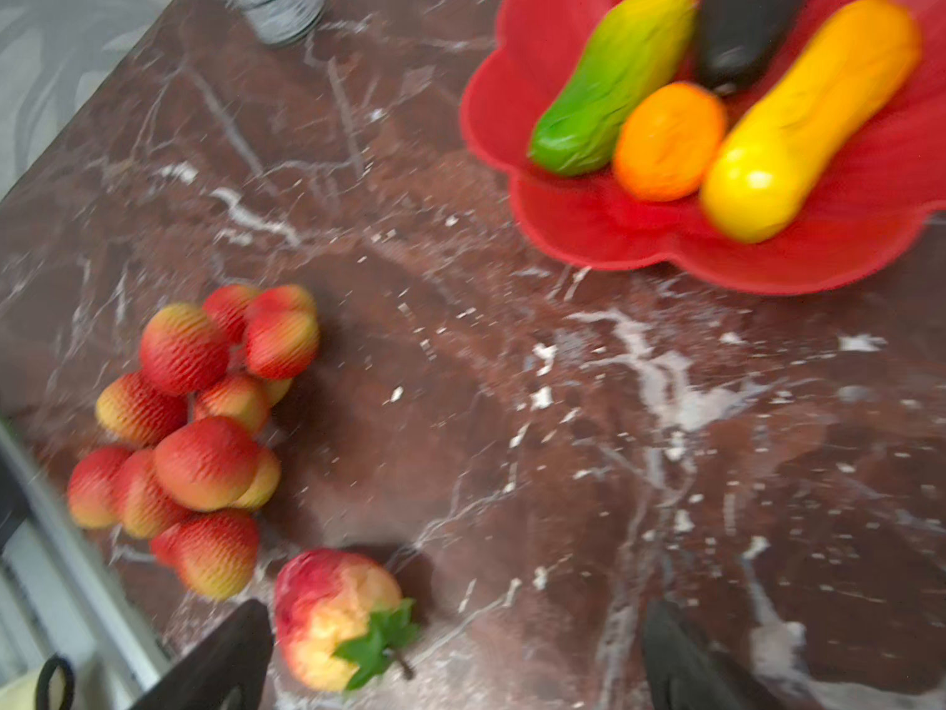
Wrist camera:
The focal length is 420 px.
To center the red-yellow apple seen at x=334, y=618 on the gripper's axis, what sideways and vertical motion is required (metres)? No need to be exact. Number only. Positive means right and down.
(-0.05, 0.07)
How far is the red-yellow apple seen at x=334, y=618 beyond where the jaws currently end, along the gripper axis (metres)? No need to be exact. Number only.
0.05
